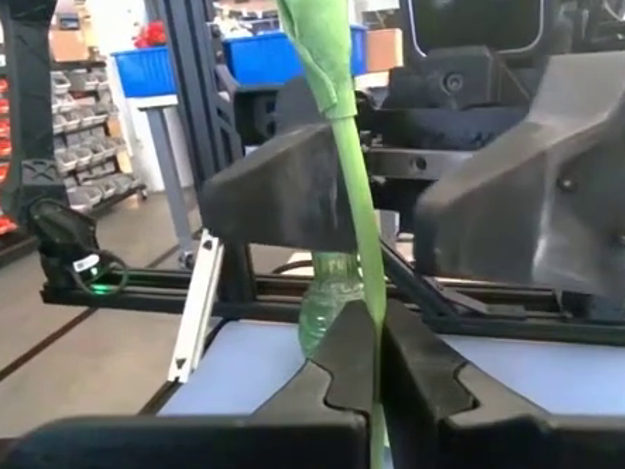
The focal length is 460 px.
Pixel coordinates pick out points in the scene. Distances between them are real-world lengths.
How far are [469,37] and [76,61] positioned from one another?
161.03 inches

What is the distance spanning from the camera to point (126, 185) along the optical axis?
3911mm

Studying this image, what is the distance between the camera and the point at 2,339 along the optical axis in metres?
2.195

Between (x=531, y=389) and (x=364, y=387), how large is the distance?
34.3cm

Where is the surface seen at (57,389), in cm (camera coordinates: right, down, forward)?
(-98.9, 60.0, 178.2)

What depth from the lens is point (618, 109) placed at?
0.306 ft

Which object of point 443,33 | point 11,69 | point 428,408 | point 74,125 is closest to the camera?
point 428,408

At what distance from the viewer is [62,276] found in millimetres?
580

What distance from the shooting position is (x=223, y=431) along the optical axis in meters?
0.034

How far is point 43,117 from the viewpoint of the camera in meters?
0.533

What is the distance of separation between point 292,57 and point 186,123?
1591mm

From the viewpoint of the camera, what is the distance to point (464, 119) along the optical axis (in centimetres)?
14.5

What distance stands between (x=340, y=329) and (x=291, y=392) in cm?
2.4

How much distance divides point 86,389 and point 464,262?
6.492ft

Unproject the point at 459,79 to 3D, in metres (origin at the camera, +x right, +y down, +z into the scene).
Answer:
(0.047, -0.050, 0.145)

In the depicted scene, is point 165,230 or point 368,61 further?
point 165,230

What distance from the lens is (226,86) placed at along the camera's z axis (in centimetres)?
42.0

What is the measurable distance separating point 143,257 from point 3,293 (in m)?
0.799

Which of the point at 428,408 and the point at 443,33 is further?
the point at 443,33

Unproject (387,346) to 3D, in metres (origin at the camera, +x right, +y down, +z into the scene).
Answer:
(0.014, 0.021, 0.086)

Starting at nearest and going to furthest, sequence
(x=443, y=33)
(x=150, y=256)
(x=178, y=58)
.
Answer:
(x=443, y=33) < (x=178, y=58) < (x=150, y=256)

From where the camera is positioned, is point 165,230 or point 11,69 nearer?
point 11,69

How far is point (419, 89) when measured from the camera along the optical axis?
154mm
